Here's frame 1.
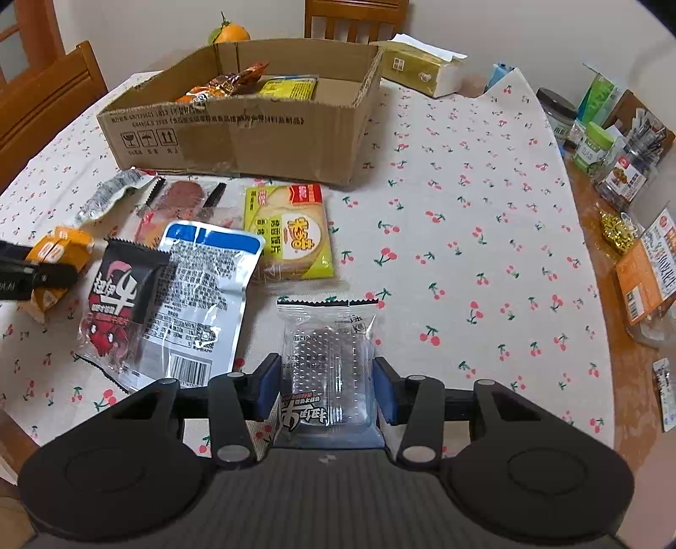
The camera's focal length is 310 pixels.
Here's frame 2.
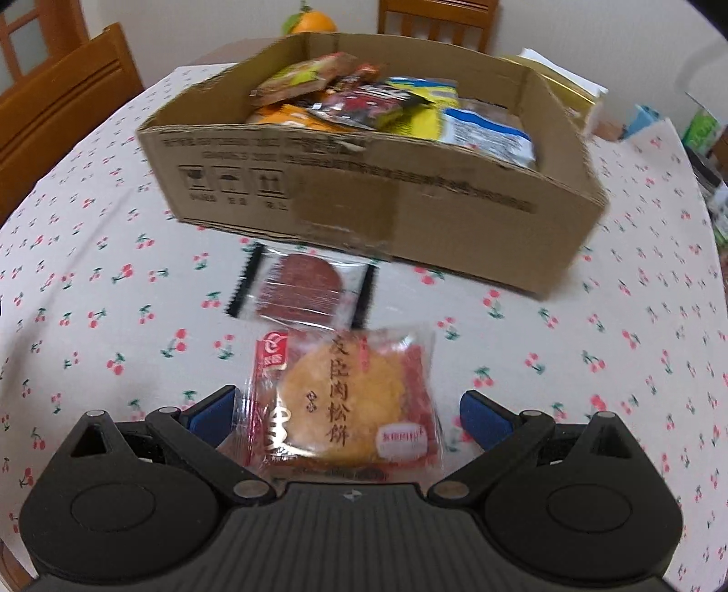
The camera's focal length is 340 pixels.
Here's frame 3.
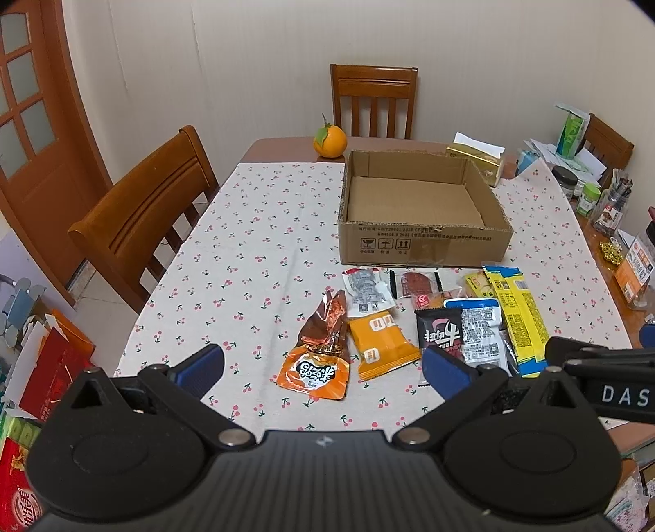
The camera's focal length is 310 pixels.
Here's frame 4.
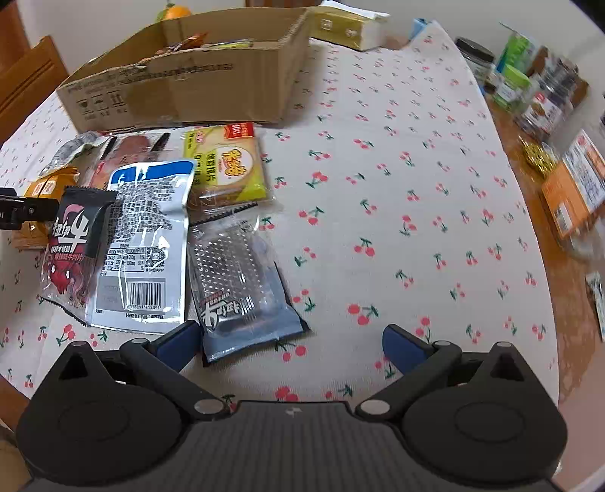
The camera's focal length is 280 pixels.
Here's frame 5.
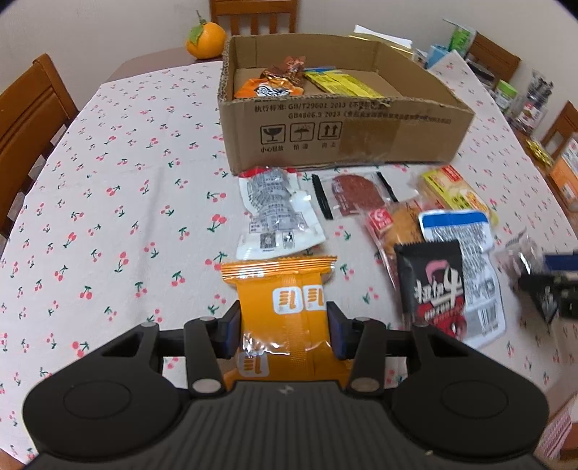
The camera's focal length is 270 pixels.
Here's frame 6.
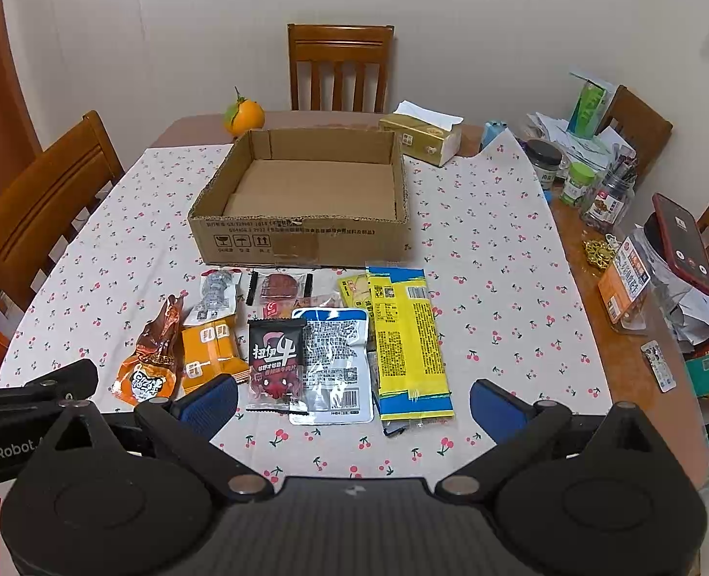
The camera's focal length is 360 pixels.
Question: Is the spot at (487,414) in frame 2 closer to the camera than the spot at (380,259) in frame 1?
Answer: Yes.

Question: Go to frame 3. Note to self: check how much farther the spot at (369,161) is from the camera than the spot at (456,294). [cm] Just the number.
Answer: 18.3

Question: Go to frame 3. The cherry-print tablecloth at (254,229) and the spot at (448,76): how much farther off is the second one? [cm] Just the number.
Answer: 57.5

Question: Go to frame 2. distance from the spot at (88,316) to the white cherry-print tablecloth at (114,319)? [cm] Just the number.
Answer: 2.5

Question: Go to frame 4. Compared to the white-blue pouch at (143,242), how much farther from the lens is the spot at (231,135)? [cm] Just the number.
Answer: 4.7

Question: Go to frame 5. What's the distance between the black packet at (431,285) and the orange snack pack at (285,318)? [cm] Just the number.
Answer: 9.5

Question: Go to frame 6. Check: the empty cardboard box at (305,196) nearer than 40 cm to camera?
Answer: No.

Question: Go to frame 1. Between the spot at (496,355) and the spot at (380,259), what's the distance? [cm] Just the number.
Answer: 10.5

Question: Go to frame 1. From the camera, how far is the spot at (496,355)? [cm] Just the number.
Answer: 18.4

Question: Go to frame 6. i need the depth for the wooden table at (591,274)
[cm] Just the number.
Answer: 45.6

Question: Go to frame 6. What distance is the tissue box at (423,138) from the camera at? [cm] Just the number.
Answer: 58.5

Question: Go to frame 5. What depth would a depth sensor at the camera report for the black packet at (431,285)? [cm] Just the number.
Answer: 15.2

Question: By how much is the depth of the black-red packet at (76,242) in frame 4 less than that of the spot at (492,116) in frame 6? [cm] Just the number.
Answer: 117.3

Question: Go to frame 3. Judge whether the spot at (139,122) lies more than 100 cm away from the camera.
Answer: Yes.

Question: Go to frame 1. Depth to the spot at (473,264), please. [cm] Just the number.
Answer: 22.2

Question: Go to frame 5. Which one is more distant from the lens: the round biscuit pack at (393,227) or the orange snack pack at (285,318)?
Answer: round biscuit pack

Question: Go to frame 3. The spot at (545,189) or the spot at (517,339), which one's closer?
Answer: spot at (517,339)

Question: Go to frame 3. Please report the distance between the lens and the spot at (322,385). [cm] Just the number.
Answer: 31.6

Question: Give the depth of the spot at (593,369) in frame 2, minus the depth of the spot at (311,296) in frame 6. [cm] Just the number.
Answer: -25.1

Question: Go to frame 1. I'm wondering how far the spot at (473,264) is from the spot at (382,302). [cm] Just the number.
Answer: 8.3

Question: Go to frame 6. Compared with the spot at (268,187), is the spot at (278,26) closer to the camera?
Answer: No.

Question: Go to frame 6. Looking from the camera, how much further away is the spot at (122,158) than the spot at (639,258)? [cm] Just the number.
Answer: 117.8

